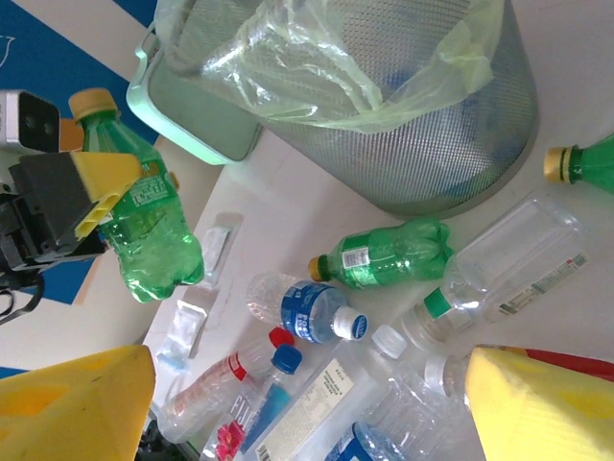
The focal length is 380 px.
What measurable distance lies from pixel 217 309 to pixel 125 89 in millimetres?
445

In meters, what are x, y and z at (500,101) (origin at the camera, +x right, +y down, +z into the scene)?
(0.161, -0.106, 0.308)

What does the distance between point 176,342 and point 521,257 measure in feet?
1.76

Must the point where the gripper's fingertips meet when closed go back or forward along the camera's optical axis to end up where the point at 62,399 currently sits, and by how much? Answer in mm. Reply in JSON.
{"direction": "back", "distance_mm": 28}

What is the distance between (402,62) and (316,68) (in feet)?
0.20

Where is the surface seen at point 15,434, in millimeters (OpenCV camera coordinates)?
(-43, 31, 56)

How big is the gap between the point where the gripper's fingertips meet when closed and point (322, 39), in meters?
0.16

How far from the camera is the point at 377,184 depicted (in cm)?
35.9

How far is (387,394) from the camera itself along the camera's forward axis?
0.32m

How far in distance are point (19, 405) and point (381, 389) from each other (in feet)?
0.99

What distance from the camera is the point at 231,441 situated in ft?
1.31

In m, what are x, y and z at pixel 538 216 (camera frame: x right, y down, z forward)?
(0.178, -0.011, 0.285)

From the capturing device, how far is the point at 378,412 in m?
0.32

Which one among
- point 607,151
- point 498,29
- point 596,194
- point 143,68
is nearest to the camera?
point 498,29

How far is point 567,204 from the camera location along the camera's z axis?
0.33 m

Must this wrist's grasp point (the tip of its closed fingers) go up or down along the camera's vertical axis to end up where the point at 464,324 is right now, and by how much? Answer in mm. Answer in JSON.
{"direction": "down", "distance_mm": 45}

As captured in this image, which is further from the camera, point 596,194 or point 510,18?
point 596,194

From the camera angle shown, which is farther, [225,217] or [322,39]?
[225,217]

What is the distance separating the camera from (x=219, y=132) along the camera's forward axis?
67.4 cm

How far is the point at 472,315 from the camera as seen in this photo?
309mm

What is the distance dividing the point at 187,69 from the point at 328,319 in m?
0.26

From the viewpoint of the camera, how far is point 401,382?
31.8 centimetres

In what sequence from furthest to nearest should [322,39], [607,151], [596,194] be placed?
1. [596,194]
2. [607,151]
3. [322,39]

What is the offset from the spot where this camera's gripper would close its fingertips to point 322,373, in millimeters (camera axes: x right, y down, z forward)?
(15, 101, 261)

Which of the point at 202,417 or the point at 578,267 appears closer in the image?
the point at 578,267

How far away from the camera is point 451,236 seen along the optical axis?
387 millimetres

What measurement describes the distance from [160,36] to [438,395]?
15.22 inches
